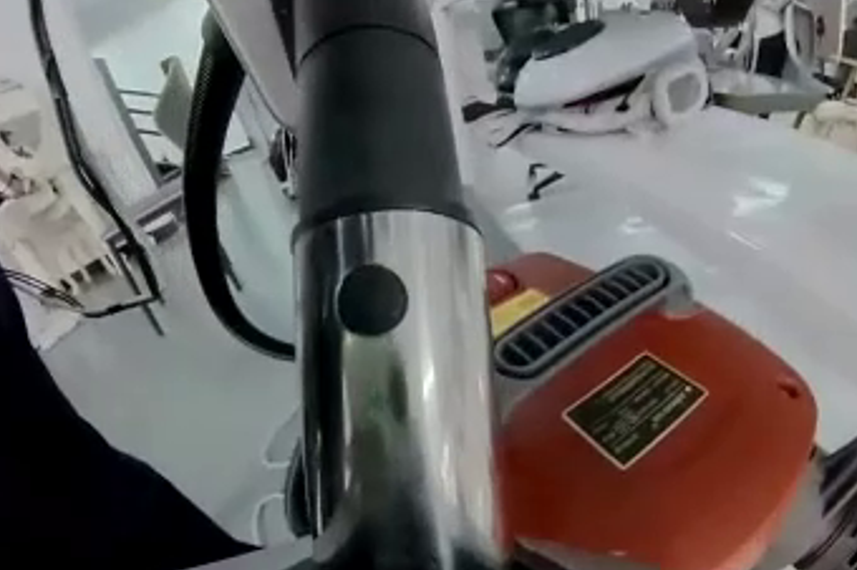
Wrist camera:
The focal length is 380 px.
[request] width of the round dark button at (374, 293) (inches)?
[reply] Around 0.6 inches.
